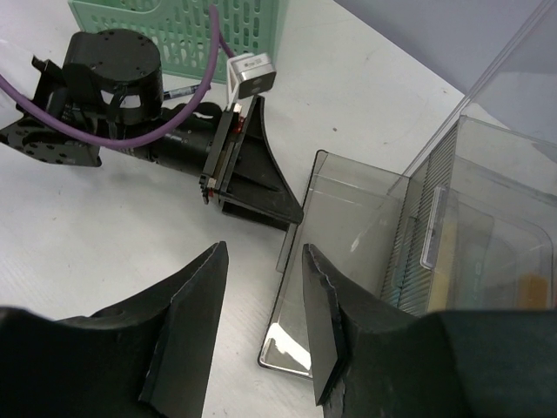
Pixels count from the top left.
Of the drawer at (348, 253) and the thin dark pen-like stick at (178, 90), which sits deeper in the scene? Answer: the thin dark pen-like stick
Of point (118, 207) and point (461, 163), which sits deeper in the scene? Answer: point (118, 207)
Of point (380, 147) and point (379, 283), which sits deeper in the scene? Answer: point (380, 147)
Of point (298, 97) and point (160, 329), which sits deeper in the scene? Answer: point (298, 97)
